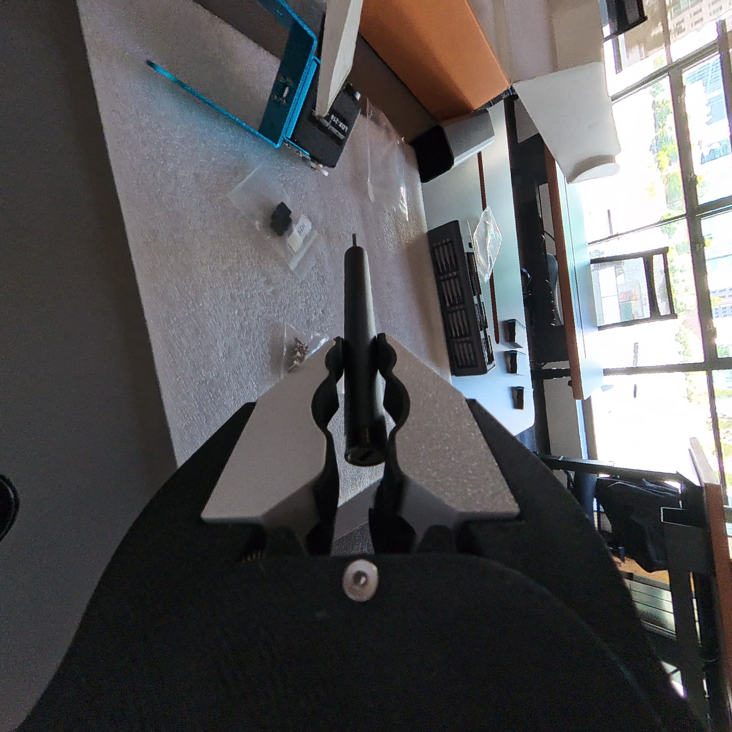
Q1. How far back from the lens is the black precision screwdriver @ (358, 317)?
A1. Roughly 153 mm.

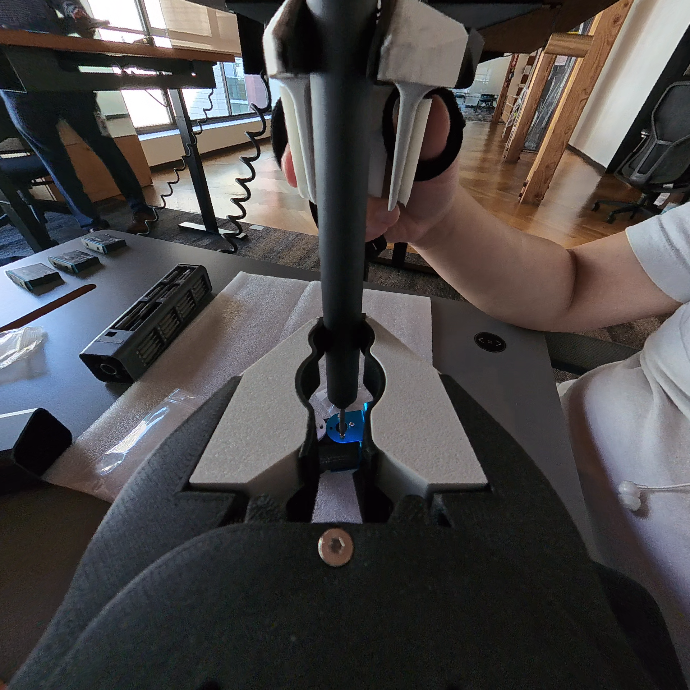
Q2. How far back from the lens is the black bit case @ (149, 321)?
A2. Roughly 290 mm.

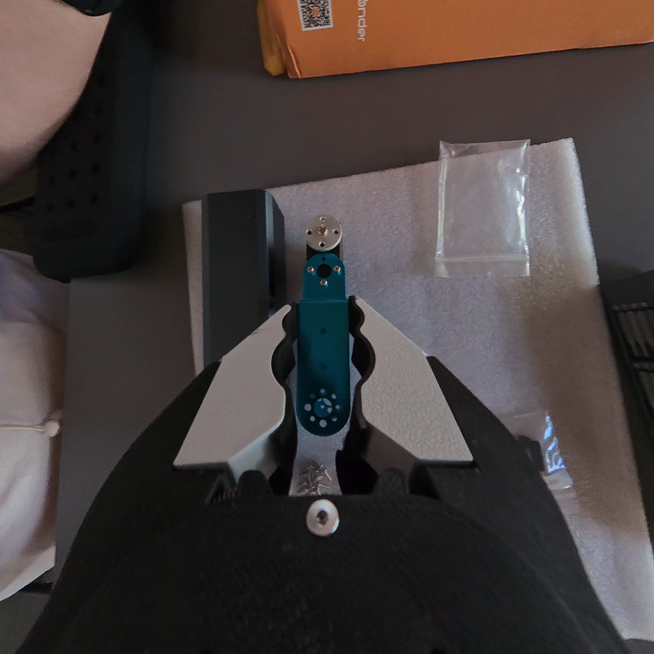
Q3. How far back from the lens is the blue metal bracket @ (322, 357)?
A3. Roughly 131 mm.

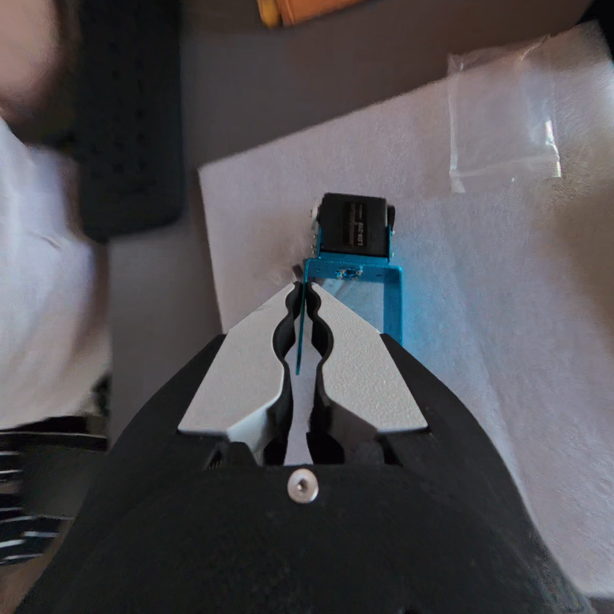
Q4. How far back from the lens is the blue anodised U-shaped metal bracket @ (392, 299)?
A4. Roughly 153 mm.

